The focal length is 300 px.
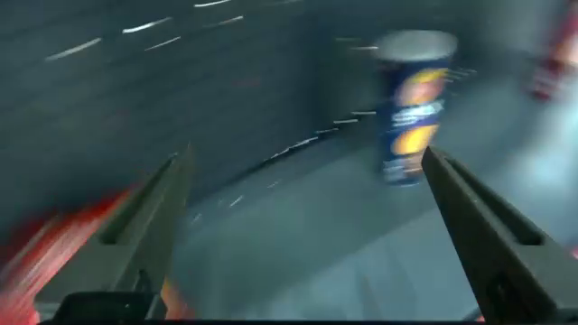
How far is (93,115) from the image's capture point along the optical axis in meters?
0.328

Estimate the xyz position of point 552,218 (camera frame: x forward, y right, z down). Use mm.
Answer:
(367, 329, 65)

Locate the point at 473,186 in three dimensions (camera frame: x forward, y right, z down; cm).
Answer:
(10.1, 6.3, 0.7)

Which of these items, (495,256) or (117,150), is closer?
(495,256)

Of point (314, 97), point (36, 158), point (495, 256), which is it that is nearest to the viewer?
point (495, 256)

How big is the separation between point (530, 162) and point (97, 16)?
23.04 inches

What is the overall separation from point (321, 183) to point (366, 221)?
0.106 metres

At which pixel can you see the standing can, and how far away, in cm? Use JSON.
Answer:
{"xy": [411, 108], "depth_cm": 36.8}

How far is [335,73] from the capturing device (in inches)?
17.49

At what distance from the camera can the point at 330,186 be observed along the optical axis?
0.490m

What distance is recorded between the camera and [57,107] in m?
0.308

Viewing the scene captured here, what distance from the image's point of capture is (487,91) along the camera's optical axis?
58.0 cm

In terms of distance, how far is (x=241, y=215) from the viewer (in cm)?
48.2

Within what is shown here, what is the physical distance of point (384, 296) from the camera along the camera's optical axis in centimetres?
34.2

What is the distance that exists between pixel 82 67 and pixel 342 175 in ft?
1.260

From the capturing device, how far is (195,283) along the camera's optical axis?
0.403 m

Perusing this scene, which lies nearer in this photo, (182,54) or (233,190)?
(182,54)

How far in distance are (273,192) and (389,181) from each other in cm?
19.2
